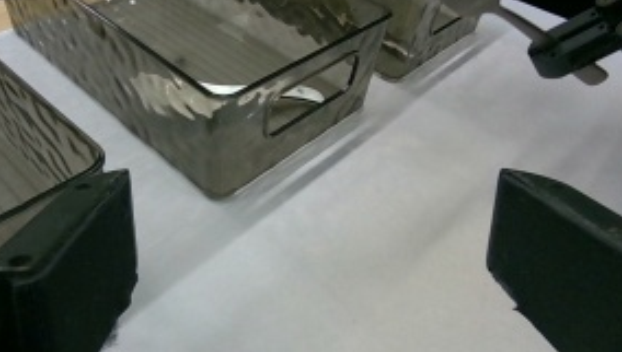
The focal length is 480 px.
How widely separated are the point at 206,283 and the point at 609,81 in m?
0.403

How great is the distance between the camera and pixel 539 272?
3.40 inches

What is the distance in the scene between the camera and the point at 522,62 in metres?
0.444

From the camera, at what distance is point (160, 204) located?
0.877ft

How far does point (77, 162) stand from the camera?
208 millimetres

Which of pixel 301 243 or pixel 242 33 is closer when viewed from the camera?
pixel 301 243

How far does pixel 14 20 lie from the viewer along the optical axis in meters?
0.354

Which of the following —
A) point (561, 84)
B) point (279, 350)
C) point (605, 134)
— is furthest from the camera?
point (561, 84)

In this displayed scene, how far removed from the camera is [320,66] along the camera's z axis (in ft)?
0.888

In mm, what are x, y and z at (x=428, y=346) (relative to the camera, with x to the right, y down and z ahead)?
(55, 81, 233)

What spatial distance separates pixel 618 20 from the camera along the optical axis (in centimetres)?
27.5

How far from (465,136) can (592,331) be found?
0.952 ft

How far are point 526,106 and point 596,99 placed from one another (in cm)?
7.4

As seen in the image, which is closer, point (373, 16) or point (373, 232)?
point (373, 232)

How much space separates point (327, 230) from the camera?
0.895ft

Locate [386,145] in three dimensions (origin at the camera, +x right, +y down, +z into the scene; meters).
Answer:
(0.052, -0.021, 0.334)

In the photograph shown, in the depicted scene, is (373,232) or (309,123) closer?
(373,232)

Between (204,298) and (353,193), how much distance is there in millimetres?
113

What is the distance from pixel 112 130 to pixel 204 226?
101 mm

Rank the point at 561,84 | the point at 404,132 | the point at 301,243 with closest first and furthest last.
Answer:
the point at 301,243, the point at 404,132, the point at 561,84

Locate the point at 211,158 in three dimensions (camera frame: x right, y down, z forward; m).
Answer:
(-0.054, -0.009, 0.252)

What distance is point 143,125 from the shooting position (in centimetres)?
28.8

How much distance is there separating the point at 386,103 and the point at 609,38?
14.6 centimetres
